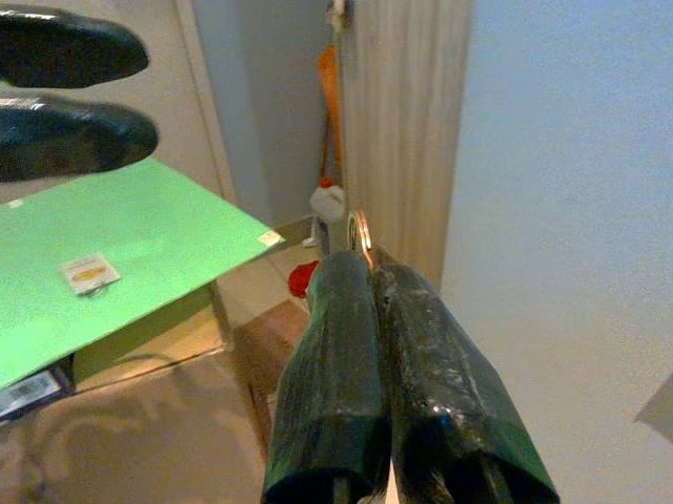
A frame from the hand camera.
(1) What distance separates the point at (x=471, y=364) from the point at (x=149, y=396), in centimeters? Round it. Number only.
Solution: 51
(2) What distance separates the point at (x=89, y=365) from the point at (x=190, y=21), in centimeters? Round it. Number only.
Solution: 82
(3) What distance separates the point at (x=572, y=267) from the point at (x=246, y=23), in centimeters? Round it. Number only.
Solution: 95
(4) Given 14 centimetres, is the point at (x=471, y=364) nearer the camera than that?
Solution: yes
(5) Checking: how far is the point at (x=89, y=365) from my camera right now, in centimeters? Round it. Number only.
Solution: 49
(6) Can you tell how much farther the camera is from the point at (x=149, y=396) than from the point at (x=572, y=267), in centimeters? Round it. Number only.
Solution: 10
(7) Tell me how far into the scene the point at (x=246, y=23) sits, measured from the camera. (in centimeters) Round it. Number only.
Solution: 102
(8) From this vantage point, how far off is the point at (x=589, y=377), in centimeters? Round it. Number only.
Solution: 42
